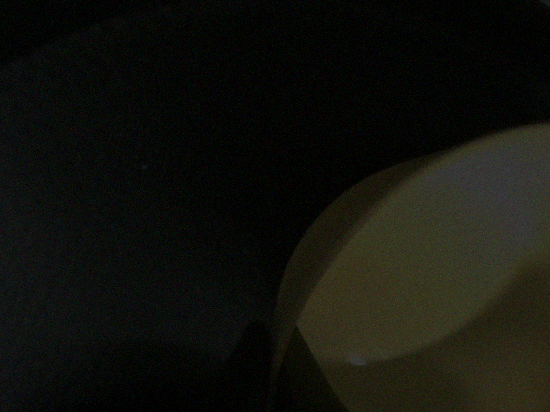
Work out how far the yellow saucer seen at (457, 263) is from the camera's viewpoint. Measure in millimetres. 123
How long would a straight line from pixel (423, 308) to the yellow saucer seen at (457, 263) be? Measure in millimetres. 19
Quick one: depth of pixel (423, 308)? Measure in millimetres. 127
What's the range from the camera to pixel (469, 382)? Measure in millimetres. 128
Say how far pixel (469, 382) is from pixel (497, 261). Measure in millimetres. 43
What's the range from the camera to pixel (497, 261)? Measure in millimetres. 124
